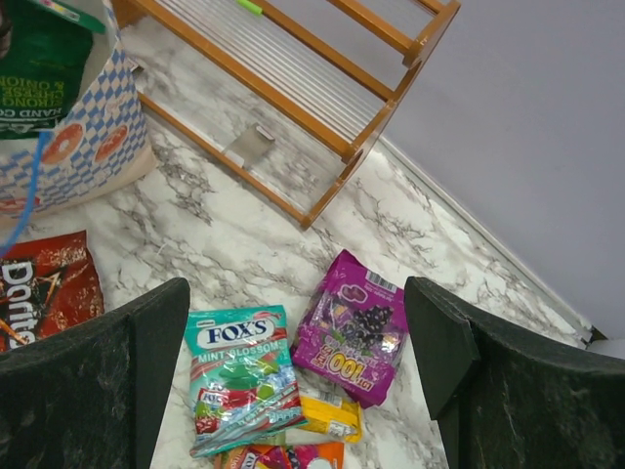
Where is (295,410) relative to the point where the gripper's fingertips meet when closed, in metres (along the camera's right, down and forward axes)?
(-0.015, 0.184, 0.294)

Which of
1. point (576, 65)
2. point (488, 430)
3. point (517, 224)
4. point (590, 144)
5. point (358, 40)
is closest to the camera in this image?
point (488, 430)

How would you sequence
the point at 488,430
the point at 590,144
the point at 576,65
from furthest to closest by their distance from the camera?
the point at 590,144 > the point at 576,65 > the point at 488,430

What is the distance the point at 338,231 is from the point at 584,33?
0.394 meters

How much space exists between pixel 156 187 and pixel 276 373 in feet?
1.055

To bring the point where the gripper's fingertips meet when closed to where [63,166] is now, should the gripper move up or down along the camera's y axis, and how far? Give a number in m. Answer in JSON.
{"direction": "up", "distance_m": 0.085}

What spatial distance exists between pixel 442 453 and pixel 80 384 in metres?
0.096

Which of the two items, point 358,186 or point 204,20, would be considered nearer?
point 204,20

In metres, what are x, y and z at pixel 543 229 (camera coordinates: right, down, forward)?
(0.373, -0.012, 0.620)

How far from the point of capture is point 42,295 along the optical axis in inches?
18.02

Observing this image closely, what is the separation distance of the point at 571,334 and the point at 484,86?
437mm

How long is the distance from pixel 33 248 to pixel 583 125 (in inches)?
27.88

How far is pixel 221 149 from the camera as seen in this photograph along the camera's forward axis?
2.035 ft

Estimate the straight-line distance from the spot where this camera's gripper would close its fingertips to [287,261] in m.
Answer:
0.424

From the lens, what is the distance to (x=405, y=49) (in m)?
0.378

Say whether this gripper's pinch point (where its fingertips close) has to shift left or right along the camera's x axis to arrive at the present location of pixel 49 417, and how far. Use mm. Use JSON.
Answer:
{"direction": "left", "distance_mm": 40}

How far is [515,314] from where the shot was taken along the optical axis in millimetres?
632

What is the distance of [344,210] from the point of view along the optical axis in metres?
0.632

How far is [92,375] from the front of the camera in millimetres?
81

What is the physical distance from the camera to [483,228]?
2.260 feet

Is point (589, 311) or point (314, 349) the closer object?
point (314, 349)

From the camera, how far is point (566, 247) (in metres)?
0.613

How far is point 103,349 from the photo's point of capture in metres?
0.086

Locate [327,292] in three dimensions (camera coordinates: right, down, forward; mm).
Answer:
(17, 73, 503)

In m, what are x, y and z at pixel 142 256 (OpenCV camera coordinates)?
(-0.235, 0.028, 0.522)

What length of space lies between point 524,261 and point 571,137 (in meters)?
0.249

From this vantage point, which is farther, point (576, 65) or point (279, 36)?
point (279, 36)
